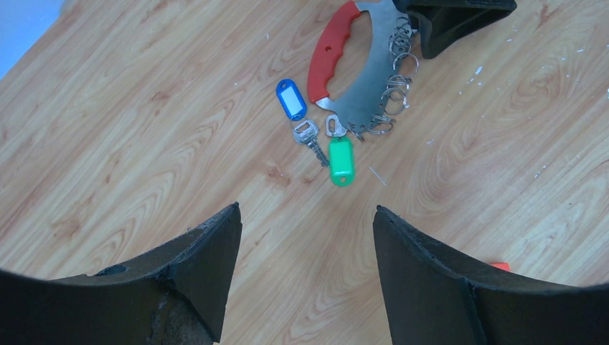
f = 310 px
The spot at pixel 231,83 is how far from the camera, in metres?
~0.349 m.
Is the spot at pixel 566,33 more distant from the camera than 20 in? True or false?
False.
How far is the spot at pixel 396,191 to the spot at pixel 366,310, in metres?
~0.104 m.
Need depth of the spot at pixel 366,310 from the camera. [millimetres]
~260 mm.
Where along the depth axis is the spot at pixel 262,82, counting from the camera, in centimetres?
~33.8 cm.
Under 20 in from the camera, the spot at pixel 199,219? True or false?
True.
